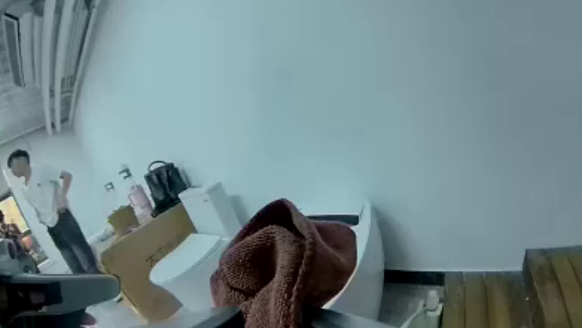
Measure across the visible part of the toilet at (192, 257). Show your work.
Real span ≈ 69.1 cm
Edge pixels: (178, 299), (219, 182)
Span in pixels = √((219 - 178)² + (299 - 182)²) = 124 px
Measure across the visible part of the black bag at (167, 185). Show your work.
Real span ≈ 25.9 cm
Edge pixels: (150, 189), (185, 182)
Span in pixels = √((185 - 150)² + (189 - 182)²) = 36 px
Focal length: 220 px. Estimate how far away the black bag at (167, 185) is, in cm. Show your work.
Distance from the camera = focal length × real span / span in pixels = 220 × 25.9 / 36 = 158.3 cm
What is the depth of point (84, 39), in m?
1.58
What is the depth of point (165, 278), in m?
1.07
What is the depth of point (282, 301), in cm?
8.7
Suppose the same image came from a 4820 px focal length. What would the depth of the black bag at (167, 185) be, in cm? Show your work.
Distance from the camera = focal length × real span / span in pixels = 4820 × 25.9 / 36 = 3467.7 cm
